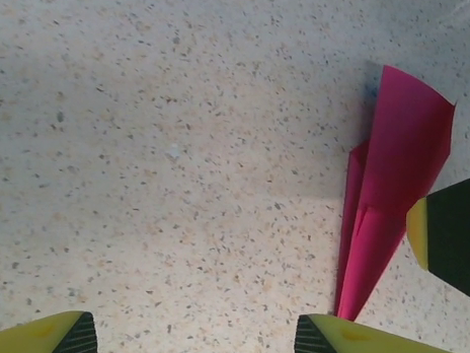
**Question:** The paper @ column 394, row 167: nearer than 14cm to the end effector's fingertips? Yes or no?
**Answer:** No

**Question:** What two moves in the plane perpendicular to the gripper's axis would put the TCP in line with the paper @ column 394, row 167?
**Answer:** 14.1cm right and 4.2cm down

